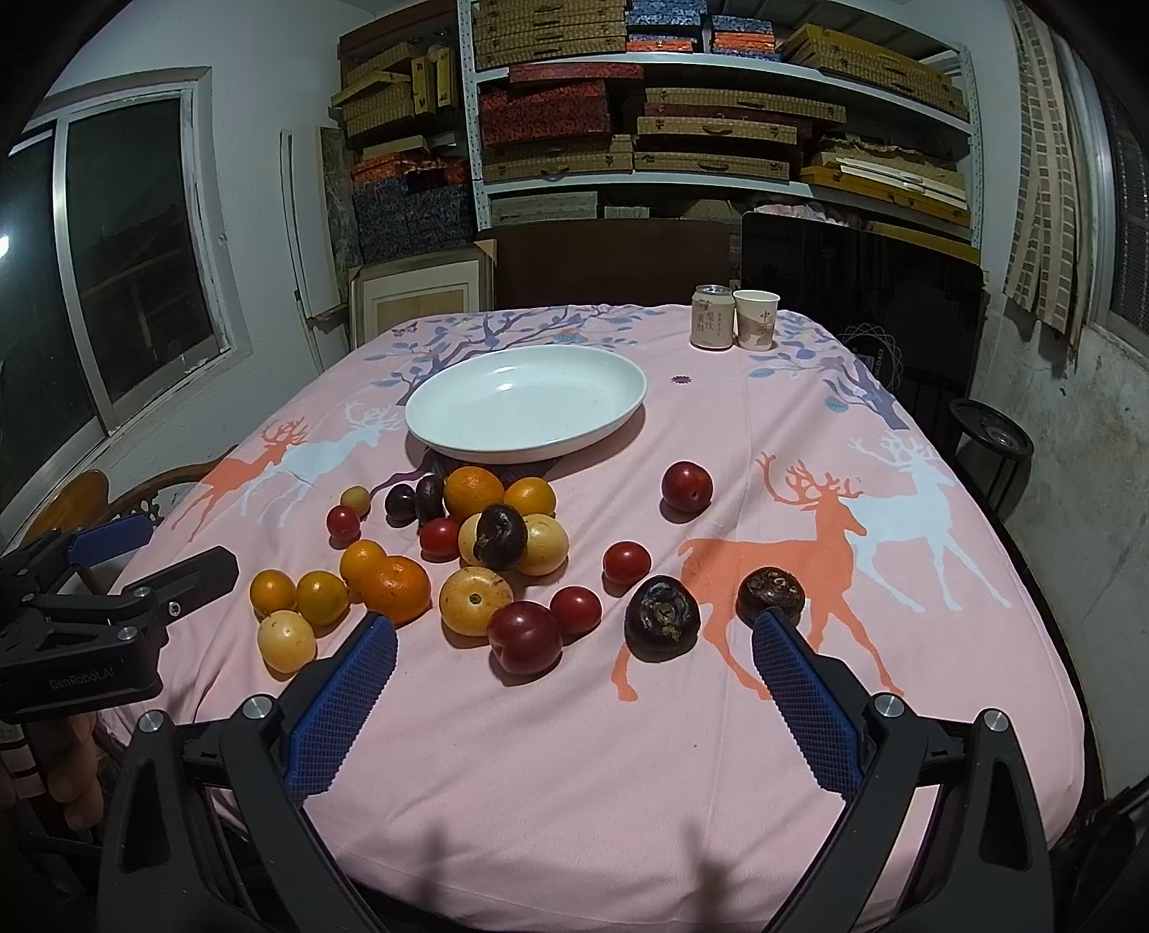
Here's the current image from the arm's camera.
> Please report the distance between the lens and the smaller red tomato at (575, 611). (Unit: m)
Approx. 0.244 m
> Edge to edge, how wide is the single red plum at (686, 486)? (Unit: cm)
Approx. 4.0 cm
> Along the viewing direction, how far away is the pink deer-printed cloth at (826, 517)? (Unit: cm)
Approx. 31.2 cm
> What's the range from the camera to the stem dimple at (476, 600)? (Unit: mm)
Approx. 246 mm
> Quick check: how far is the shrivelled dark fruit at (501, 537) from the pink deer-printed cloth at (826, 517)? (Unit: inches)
Approx. 9.8 in
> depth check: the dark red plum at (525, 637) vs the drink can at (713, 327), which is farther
The drink can
